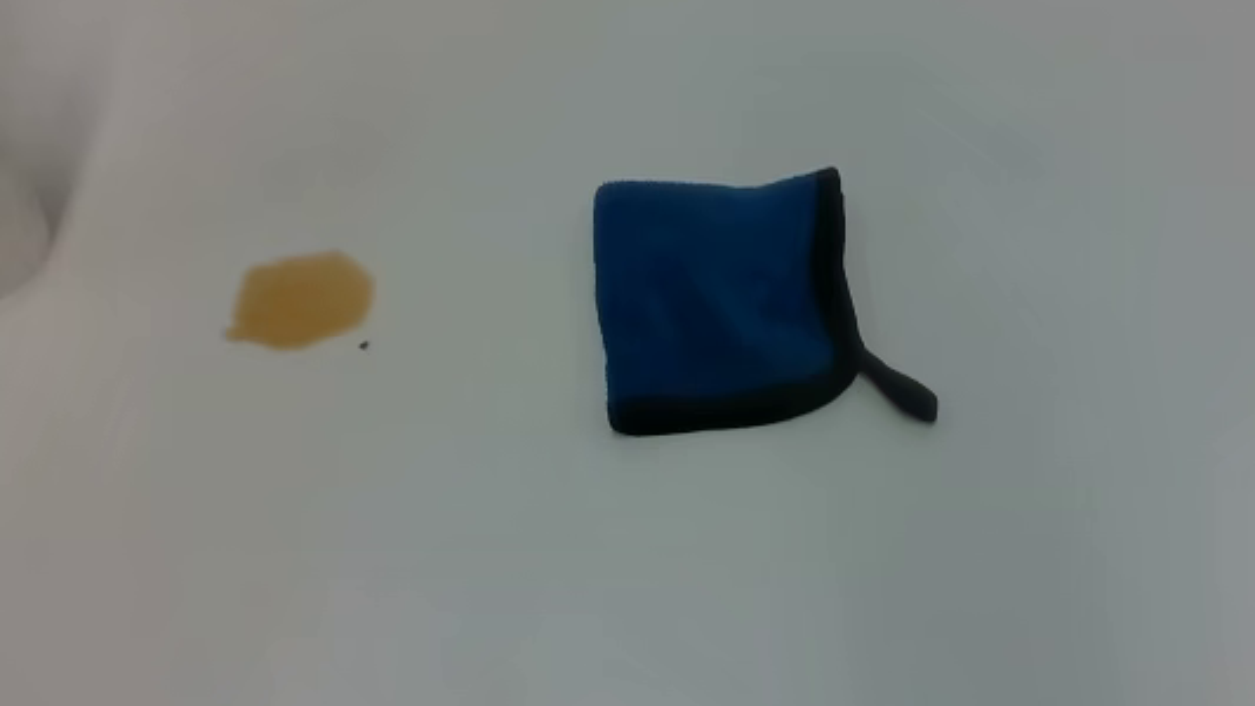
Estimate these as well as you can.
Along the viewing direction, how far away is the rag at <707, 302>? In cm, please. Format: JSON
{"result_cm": 58.3}

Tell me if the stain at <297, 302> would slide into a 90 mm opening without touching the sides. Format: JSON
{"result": true}

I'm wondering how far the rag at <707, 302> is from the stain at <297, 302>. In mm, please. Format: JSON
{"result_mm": 175}

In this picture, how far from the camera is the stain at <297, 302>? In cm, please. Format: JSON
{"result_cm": 60.8}

